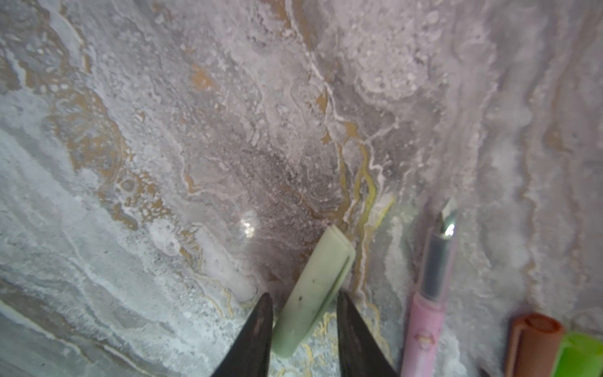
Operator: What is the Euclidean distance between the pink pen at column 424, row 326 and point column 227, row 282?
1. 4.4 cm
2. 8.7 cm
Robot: 2. 8.7 cm
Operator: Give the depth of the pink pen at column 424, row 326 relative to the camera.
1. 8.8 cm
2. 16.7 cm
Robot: 1. 8.8 cm
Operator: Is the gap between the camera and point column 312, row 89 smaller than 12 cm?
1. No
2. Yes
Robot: 2. Yes
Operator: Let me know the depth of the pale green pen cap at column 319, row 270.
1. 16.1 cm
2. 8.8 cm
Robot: 2. 8.8 cm
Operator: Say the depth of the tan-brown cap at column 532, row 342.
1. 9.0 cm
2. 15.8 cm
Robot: 1. 9.0 cm
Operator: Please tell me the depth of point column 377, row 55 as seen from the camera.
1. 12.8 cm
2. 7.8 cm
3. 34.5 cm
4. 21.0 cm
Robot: 2. 7.8 cm
